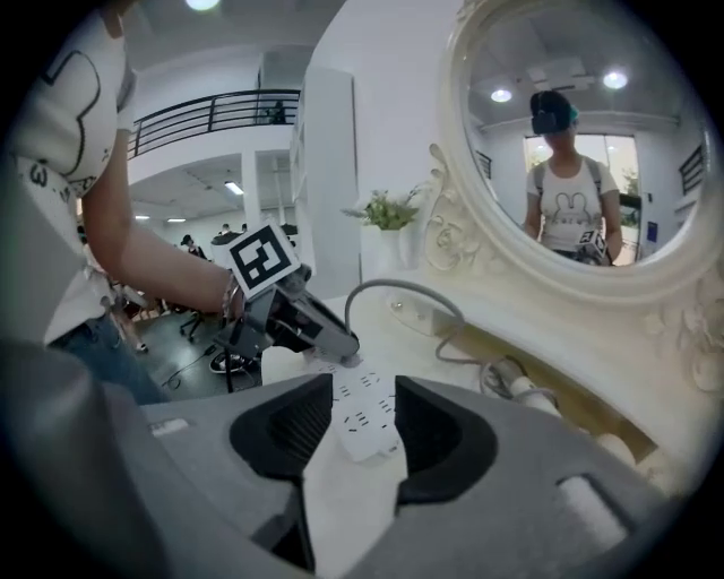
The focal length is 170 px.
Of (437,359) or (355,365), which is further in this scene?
(437,359)

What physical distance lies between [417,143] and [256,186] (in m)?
2.78

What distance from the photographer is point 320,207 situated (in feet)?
2.51

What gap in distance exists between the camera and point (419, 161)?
39.7cm

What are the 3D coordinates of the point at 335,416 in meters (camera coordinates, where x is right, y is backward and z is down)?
(-0.030, -0.157, 0.136)

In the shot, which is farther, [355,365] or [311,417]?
[355,365]

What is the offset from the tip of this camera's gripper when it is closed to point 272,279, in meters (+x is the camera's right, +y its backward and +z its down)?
(-0.079, -0.043, -0.063)

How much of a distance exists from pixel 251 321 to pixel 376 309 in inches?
13.13

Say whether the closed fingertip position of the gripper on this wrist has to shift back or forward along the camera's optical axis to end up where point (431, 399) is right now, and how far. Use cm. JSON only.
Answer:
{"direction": "back", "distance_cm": 3.3}

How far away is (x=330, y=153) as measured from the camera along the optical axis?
2.280 ft

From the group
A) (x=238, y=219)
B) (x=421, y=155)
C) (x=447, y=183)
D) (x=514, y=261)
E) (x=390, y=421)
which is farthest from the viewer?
(x=238, y=219)

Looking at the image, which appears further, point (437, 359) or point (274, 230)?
point (437, 359)

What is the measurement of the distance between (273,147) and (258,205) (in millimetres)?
966

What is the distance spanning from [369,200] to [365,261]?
0.44m

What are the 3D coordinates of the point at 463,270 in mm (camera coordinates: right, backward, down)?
(219, -341, -42)

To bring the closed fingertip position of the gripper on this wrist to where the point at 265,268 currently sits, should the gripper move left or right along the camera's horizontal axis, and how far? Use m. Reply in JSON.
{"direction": "left", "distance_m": 0.086}

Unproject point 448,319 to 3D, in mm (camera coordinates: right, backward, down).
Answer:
(177, -330, 61)

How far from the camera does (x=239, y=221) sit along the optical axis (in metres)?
3.96

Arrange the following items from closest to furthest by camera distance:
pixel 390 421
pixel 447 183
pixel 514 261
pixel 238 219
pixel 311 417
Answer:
pixel 311 417
pixel 390 421
pixel 514 261
pixel 447 183
pixel 238 219

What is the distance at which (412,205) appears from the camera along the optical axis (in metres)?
0.43

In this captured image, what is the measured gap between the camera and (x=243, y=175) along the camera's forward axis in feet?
6.57

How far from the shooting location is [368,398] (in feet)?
0.59

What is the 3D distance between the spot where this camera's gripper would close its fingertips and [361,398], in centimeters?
10.3

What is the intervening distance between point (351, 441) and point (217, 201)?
18.059ft

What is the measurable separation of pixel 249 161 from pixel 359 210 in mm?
2911

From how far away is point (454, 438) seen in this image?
5.1 cm

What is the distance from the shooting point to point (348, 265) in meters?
0.91
